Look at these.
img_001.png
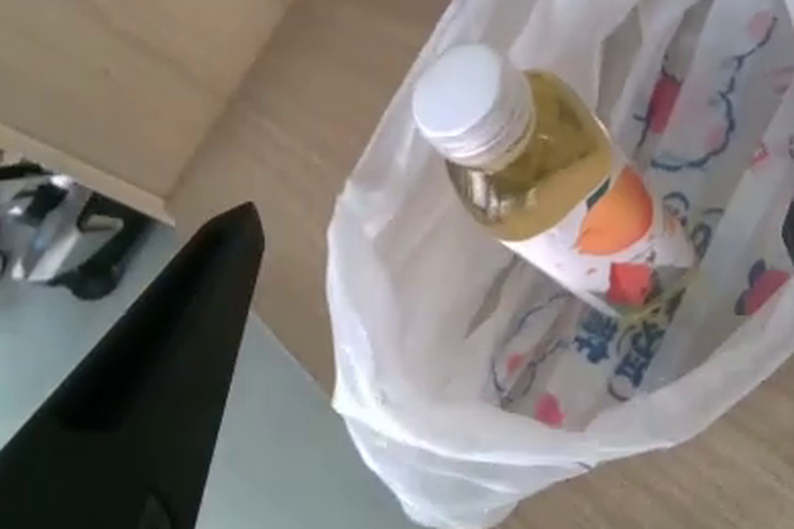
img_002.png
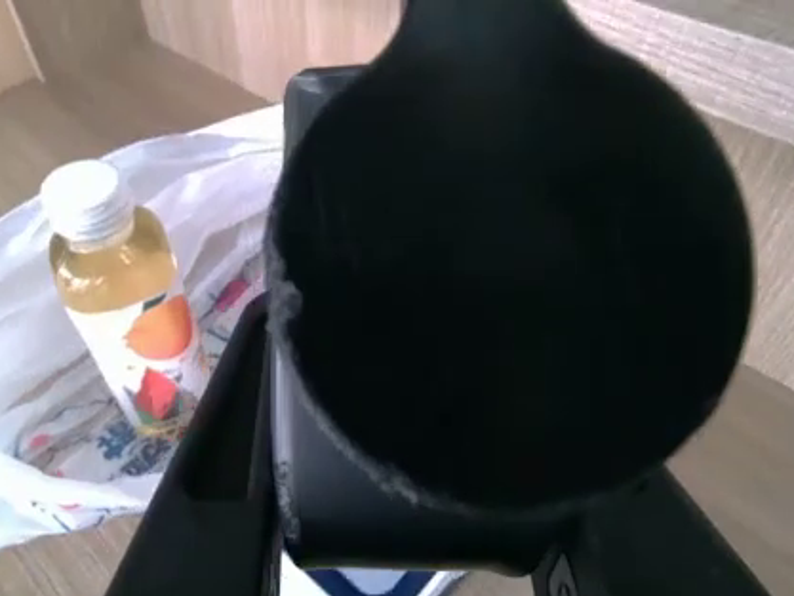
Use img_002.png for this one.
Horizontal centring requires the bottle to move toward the right.
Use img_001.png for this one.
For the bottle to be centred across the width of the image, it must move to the left.
